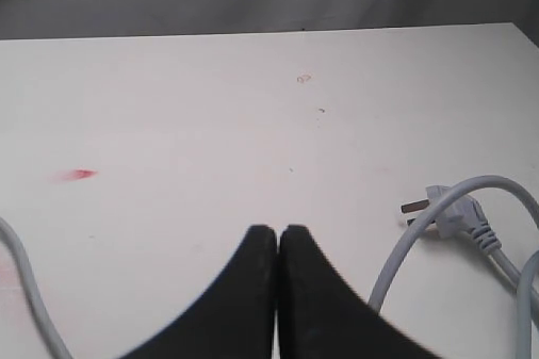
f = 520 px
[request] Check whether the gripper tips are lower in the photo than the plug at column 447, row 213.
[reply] yes
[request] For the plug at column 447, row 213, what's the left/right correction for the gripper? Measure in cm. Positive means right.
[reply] 12
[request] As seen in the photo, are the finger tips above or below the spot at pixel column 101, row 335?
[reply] above
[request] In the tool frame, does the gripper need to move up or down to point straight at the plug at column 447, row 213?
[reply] down
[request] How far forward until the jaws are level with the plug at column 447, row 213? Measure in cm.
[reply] 20
